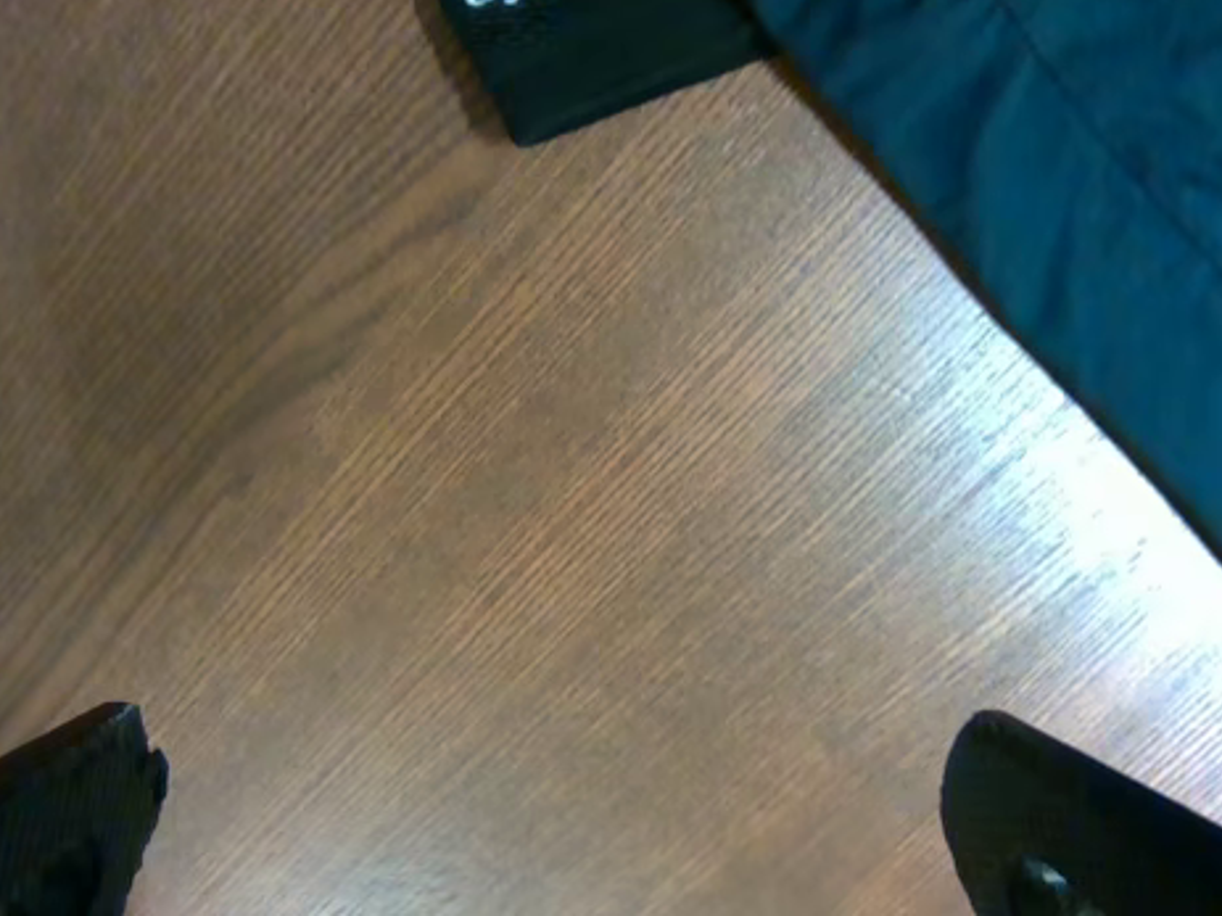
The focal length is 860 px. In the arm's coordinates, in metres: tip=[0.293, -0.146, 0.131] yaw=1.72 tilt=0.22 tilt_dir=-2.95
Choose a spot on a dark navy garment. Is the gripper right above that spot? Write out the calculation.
Dark navy garment: pixel (1086, 260)
Spot straight below the gripper: (557, 456)
Error right in the image ≈ 0.136 m
Error up in the image ≈ 0.053 m
Image right, in the arm's axes = (cos(yaw), sin(yaw)) = (cos(1.72), sin(1.72)) = (-0.149, 0.989)
Image up, in the arm's axes = (-sin(yaw), cos(yaw)) = (-0.989, -0.149)
Move = error right × image right + error up × image up = 0.136 × (-0.149, 0.989) + 0.053 × (-0.989, -0.149) = (-0.073, 0.127) m
New position = tip + move = (0.293, -0.146) + (-0.073, 0.127) = (0.220, -0.019) m
Distance to move = √((-0.073)² + 0.127²) = 0.146 m
Lined up (within 0.02 m)? 0.146 ≥ 0.02, so no
